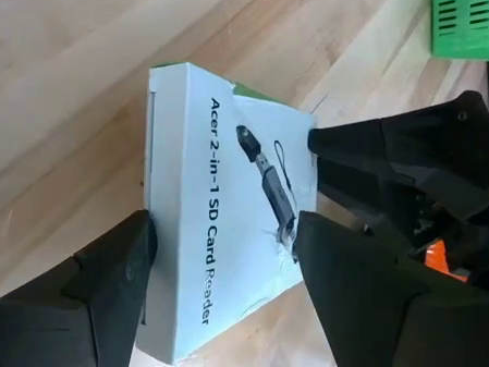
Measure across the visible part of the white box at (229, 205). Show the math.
Real span ≈ 7.8 cm
Edge pixels: (223, 330), (235, 85)
Span in the image = √((235 - 223)² + (330 - 85)²) = 245 px
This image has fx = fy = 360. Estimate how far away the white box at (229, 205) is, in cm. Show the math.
Distance = focal length · real span / span in the image = 360 · 7.8 / 245 = 11.5 cm
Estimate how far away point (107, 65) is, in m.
0.124
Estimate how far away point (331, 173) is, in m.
0.170
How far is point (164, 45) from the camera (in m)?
0.143
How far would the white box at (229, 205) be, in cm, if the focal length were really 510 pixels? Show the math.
Distance = focal length · real span / span in the image = 510 · 7.8 / 245 = 16.2 cm
